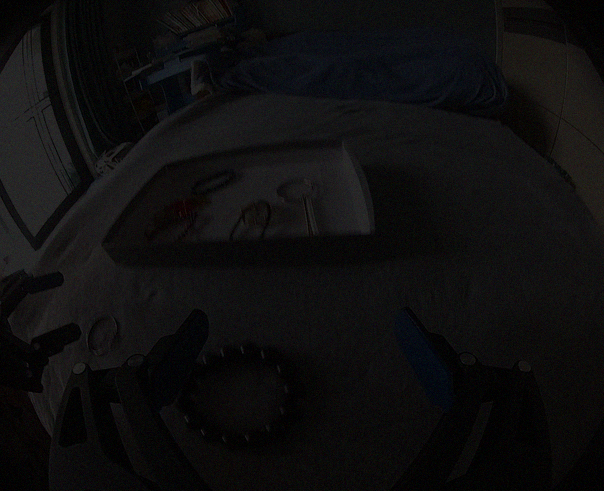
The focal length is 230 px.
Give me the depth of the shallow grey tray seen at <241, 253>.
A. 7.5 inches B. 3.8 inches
A.
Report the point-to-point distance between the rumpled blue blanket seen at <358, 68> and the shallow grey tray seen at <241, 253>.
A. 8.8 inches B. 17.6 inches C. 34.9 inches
C.
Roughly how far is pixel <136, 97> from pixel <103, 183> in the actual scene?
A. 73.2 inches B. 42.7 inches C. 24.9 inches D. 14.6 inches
A.
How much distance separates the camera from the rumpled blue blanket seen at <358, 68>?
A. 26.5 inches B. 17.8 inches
A.
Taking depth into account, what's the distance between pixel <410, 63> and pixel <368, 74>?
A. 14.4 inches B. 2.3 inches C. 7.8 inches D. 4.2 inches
C.
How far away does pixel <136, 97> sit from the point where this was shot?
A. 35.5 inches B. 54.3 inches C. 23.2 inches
B.
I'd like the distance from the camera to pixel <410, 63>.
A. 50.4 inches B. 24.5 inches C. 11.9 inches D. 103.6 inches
B.
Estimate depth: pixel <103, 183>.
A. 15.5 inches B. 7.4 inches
A.
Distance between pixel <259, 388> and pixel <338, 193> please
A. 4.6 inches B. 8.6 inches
B.
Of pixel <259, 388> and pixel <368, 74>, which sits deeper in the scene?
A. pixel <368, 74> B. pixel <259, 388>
A.
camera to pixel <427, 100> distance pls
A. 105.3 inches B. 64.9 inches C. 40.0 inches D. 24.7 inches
D.
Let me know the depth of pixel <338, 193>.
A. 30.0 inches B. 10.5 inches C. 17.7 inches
B.
